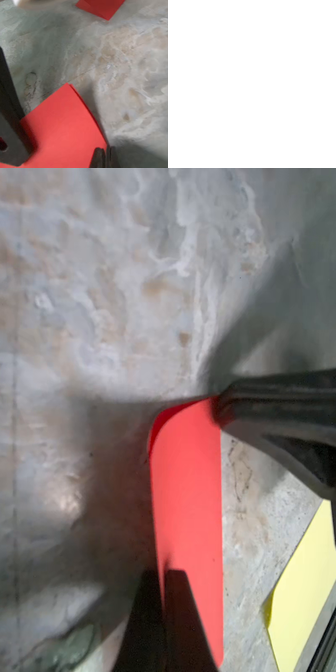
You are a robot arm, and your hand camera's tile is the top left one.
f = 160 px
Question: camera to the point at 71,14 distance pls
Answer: 18.2 centimetres

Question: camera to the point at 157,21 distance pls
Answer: 12.3 centimetres

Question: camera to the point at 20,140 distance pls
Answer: 11.3 centimetres

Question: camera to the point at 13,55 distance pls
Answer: 20.1 centimetres

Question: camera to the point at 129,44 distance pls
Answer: 12.7 centimetres

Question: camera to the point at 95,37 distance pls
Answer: 15.0 centimetres

